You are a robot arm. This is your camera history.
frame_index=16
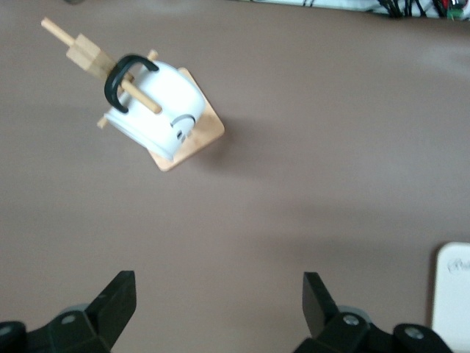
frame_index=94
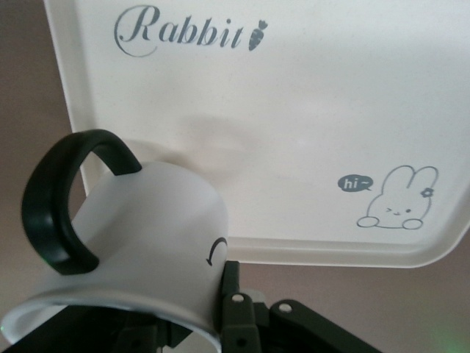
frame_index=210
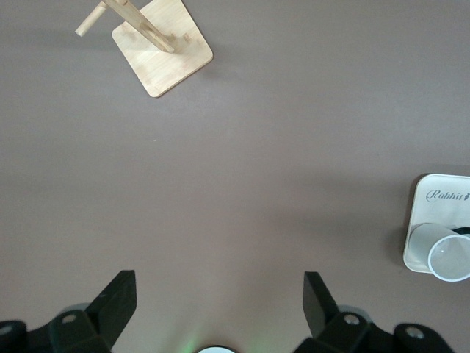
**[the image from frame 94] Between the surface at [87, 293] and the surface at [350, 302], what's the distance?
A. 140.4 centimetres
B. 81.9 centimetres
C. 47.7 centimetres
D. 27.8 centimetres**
D

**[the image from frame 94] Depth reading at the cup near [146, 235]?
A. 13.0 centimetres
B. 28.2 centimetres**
A

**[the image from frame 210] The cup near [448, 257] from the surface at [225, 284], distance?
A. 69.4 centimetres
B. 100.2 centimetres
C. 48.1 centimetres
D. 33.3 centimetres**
C

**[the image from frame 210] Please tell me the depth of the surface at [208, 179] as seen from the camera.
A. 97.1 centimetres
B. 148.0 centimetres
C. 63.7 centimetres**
C

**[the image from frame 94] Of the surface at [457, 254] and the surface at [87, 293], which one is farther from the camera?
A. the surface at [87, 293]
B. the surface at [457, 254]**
B

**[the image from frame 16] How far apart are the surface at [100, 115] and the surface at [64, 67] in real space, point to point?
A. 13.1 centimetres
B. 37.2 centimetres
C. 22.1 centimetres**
A

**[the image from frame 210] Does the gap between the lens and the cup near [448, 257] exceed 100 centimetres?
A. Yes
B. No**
B

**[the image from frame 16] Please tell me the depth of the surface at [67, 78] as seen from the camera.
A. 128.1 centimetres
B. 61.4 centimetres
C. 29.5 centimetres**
B

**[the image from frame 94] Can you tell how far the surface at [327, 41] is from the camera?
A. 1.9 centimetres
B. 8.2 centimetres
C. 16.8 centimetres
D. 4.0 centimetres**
C

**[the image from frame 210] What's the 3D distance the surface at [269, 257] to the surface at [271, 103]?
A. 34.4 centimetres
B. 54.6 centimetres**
A

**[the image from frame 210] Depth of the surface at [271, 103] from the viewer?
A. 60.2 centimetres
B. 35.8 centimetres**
A

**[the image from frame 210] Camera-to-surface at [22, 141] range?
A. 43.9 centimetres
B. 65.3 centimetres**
B

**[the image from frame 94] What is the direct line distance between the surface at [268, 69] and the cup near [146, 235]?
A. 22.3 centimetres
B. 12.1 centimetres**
B

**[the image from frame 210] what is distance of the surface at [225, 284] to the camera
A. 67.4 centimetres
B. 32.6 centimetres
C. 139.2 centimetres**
A

